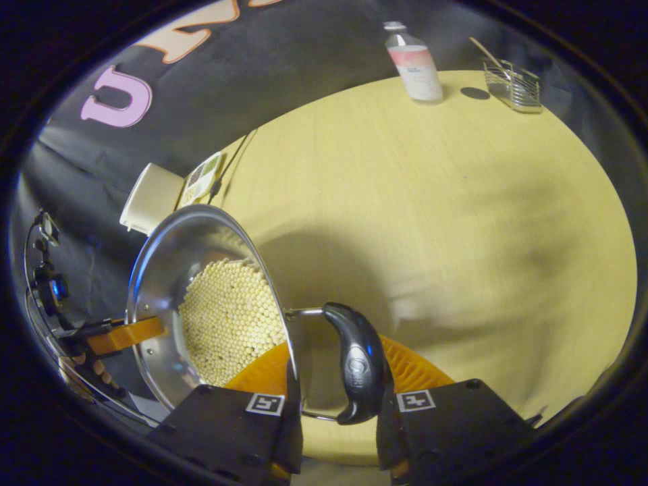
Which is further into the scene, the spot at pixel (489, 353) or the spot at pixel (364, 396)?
spot at pixel (489, 353)
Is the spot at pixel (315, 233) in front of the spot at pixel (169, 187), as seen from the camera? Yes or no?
Yes
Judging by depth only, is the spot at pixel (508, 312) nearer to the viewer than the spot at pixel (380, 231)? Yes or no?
Yes
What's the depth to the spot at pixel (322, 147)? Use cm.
33.8
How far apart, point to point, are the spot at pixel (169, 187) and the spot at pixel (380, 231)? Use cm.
66.7
